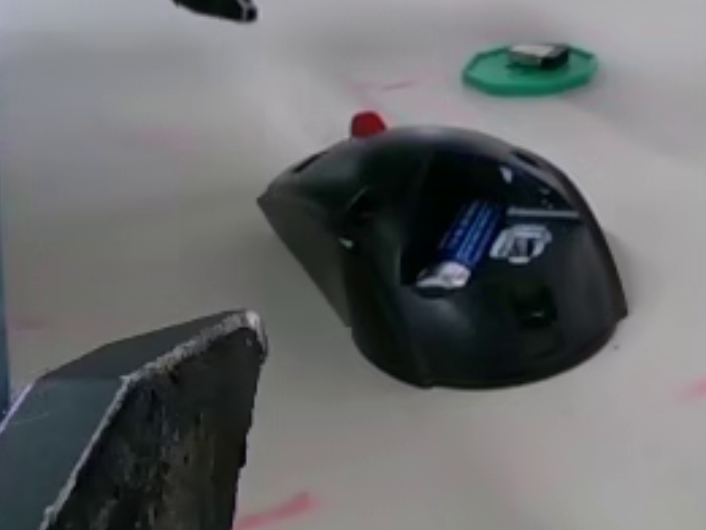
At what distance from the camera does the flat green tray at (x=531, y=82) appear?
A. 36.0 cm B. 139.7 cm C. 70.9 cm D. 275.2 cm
A. 36.0 cm
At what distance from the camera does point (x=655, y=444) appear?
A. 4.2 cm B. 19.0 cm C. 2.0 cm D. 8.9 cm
B. 19.0 cm
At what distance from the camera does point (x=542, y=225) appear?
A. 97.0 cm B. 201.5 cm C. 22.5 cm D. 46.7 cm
C. 22.5 cm
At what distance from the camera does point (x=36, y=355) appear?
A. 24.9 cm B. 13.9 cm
A. 24.9 cm
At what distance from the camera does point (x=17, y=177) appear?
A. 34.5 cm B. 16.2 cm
A. 34.5 cm
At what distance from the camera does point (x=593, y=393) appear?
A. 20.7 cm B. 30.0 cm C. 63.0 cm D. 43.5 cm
A. 20.7 cm
